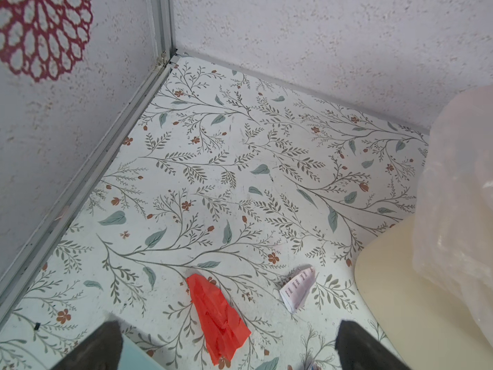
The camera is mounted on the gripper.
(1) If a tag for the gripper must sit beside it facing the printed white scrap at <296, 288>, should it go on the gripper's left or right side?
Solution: Right
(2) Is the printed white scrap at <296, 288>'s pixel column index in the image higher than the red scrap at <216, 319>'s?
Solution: Yes
